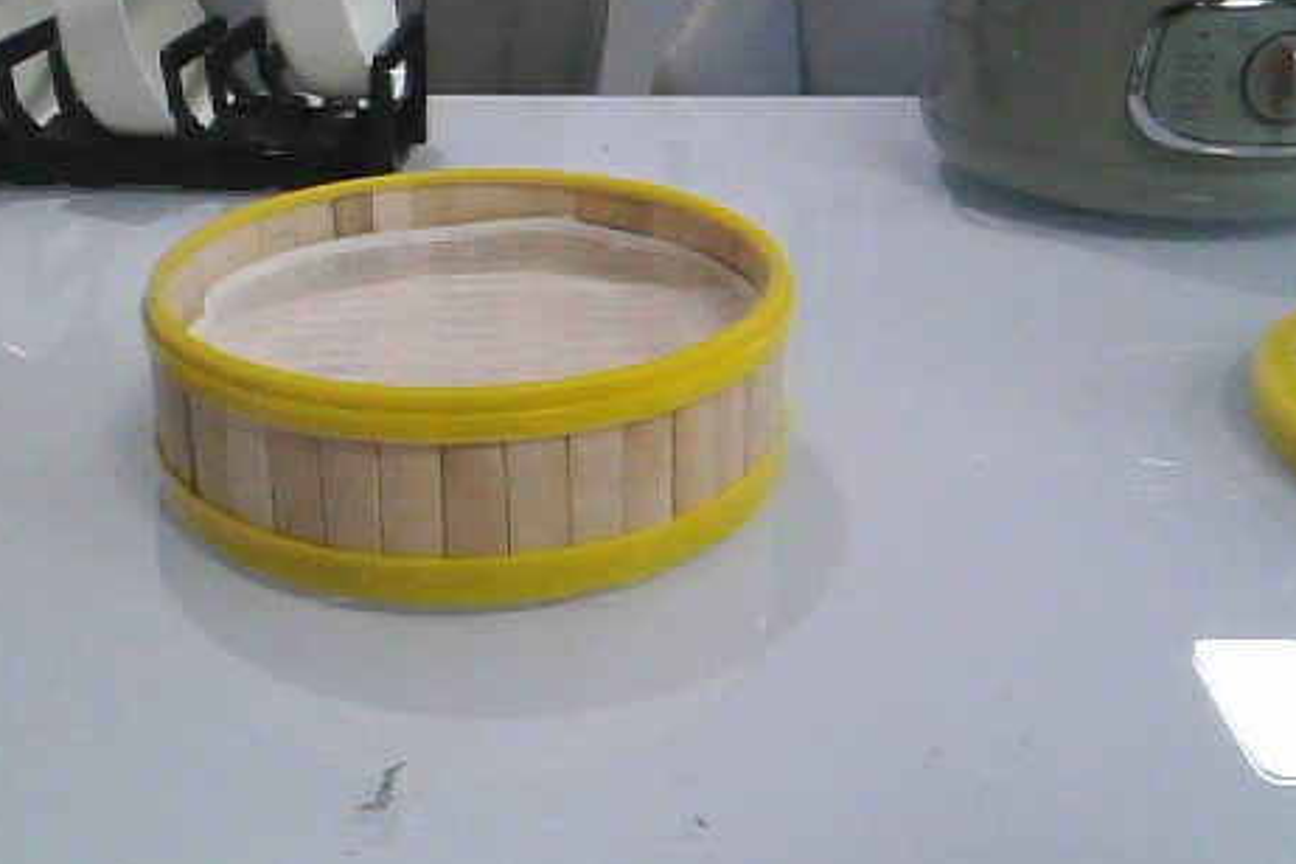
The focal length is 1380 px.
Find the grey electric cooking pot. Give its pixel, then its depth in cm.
(1188, 88), 63.6 cm
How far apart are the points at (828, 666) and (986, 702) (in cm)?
4.2
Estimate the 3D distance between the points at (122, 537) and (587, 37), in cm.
106.8
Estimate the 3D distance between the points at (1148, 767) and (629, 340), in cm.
23.2
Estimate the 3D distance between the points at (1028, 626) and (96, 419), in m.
0.338
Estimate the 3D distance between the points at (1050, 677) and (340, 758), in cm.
19.2
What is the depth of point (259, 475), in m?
0.402
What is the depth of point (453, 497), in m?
0.387
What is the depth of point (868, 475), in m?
0.477
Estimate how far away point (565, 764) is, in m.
0.347
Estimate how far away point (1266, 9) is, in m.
0.624
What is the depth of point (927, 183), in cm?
78.2
